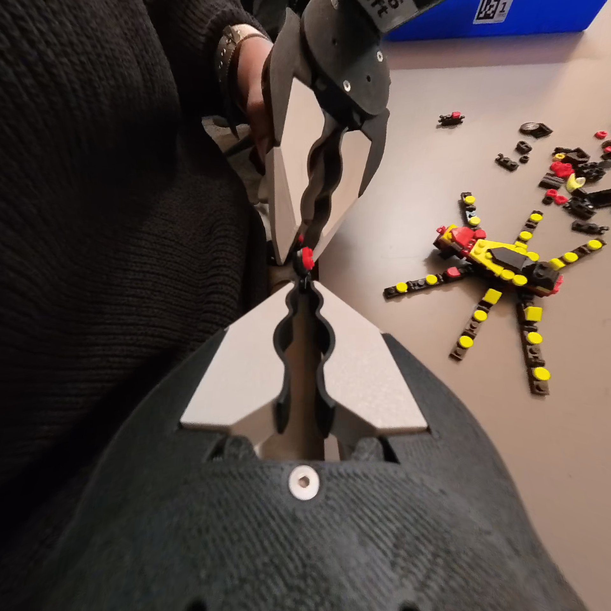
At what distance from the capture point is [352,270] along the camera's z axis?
0.720 feet

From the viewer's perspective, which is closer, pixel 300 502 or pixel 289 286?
pixel 300 502

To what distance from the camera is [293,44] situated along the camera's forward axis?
14.0 cm

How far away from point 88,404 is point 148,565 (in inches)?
4.83

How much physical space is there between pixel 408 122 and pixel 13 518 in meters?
0.45

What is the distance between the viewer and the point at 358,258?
0.23 meters

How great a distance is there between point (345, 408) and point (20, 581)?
0.18m

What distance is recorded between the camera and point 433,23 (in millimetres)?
370

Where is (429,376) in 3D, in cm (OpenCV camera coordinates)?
(3.7, 2.1, 7.8)

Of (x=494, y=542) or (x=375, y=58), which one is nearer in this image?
(x=494, y=542)

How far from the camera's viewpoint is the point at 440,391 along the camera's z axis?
73 millimetres

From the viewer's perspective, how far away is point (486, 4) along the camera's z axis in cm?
34.4

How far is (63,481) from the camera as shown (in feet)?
0.43

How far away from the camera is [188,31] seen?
0.21m

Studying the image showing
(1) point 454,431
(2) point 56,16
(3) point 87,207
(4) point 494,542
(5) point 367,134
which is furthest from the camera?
(5) point 367,134

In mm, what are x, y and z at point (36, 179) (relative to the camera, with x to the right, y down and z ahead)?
(-104, -49, 99)

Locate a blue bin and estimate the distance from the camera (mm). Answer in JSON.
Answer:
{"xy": [495, 19], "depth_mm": 357}

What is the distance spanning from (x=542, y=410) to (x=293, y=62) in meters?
0.25
